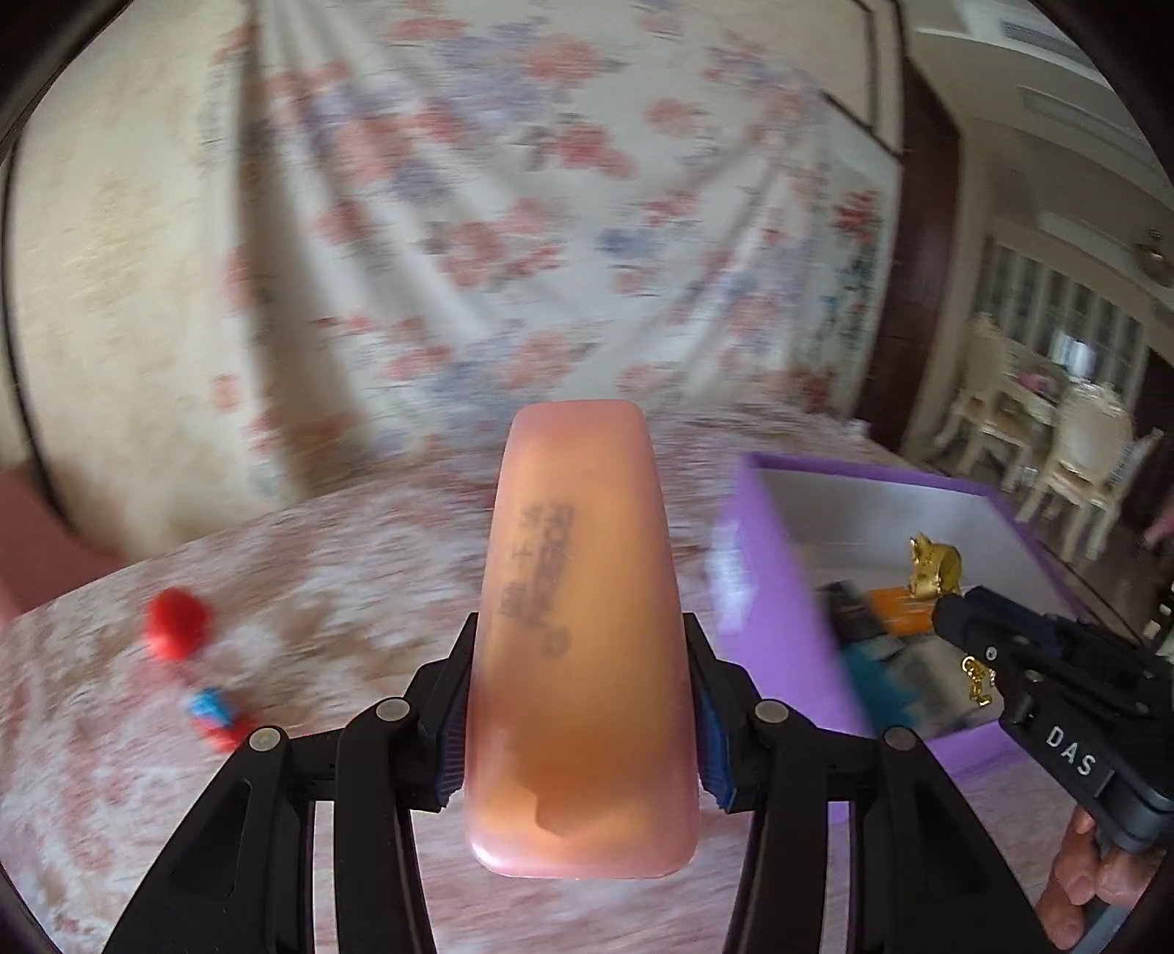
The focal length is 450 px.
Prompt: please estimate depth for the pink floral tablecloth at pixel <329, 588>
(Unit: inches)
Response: 13.5

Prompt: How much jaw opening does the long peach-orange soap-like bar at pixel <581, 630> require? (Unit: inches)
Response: 1.8

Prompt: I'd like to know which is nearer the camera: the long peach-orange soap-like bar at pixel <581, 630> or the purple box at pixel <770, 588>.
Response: long peach-orange soap-like bar

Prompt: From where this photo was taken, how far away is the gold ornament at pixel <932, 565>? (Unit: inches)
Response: 5.5

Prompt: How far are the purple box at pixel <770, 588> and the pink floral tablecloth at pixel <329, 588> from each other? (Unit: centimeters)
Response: 34.1

